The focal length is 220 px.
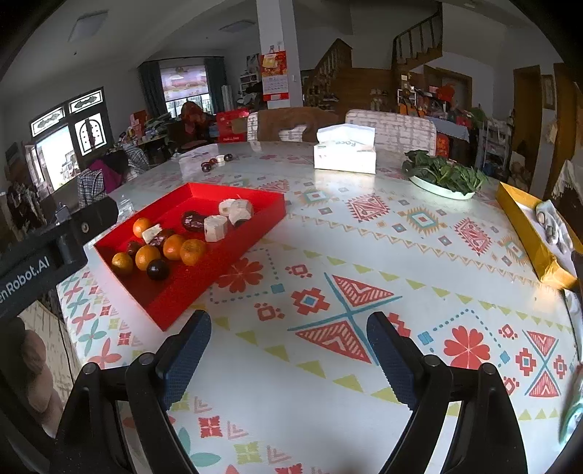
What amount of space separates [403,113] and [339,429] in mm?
2709

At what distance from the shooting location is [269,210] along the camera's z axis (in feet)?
0.943

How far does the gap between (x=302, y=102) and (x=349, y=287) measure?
2.957 meters

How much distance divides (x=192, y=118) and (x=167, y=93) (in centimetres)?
278.9

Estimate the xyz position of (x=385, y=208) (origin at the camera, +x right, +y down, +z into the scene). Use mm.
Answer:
(155, -69, 326)

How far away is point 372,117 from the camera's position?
0.774 m

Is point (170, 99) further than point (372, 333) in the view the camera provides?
Yes

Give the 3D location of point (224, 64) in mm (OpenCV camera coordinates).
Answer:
(-1974, -5788, 4909)

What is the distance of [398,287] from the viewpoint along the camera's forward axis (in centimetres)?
20.4

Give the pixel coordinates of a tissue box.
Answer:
(344, 152)

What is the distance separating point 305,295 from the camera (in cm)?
20.9

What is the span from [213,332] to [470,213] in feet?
1.434

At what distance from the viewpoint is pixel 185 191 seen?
1.333 feet

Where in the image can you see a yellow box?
(528, 233)

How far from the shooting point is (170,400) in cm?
6.0

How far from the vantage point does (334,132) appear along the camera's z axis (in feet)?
1.457

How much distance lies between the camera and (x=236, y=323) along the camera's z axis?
0.190m

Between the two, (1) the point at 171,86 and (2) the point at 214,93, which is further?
(2) the point at 214,93

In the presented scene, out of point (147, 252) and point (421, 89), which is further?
point (421, 89)
